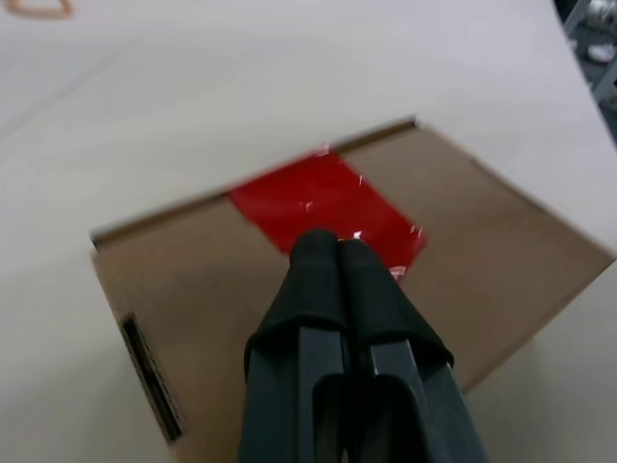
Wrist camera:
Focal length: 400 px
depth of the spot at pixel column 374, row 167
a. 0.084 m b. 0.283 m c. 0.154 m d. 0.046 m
c
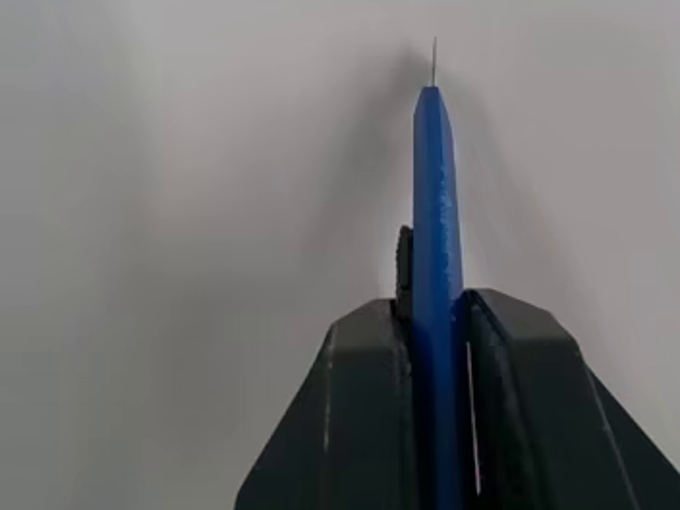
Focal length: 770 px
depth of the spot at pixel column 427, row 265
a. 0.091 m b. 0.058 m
a
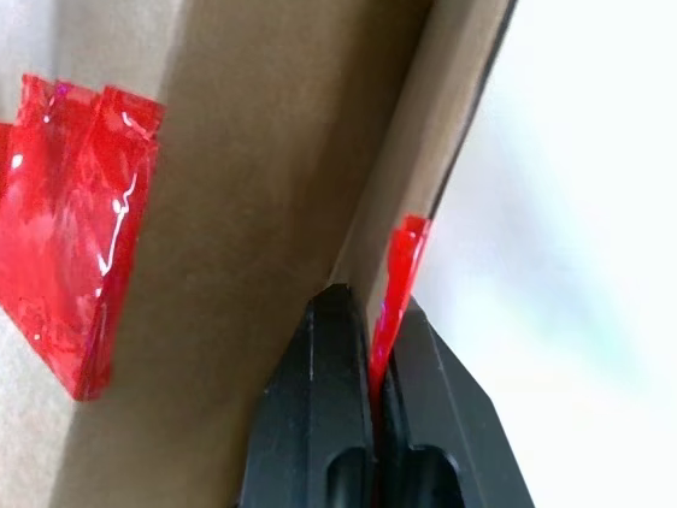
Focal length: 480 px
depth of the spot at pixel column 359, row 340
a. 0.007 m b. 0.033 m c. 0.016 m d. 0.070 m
d
